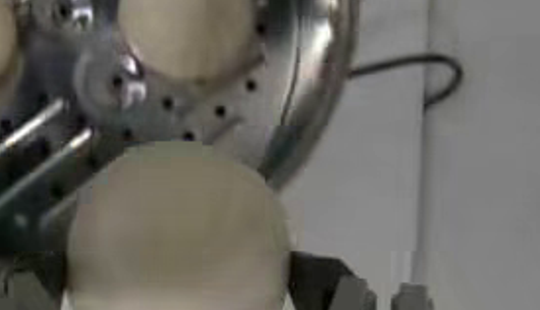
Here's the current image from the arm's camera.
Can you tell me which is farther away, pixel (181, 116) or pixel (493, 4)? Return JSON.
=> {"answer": "pixel (493, 4)"}
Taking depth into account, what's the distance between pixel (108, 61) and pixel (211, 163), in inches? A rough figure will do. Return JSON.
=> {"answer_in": 6}
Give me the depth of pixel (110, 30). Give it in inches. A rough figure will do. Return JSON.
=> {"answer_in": 14}
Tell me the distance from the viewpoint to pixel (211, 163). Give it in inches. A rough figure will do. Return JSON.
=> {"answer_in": 9}
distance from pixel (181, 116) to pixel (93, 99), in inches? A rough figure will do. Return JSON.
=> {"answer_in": 2}
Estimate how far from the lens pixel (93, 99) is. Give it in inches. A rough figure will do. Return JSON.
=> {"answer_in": 14}
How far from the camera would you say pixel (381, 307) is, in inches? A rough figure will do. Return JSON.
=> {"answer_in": 21}
